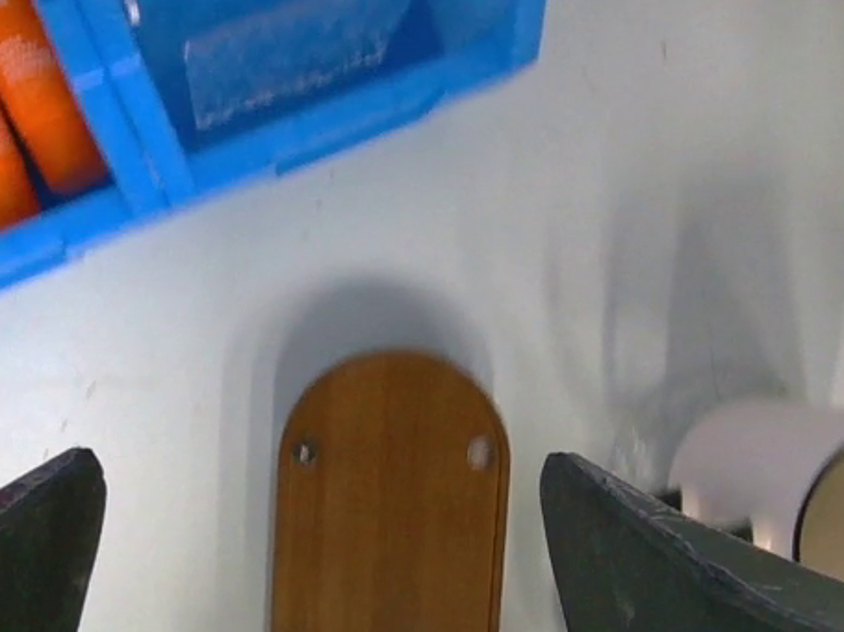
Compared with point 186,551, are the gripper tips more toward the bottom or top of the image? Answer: top
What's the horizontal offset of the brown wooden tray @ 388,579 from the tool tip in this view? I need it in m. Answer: right 0.028 m
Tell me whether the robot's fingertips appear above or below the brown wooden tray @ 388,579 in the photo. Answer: above
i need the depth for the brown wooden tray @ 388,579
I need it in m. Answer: about 0.346 m
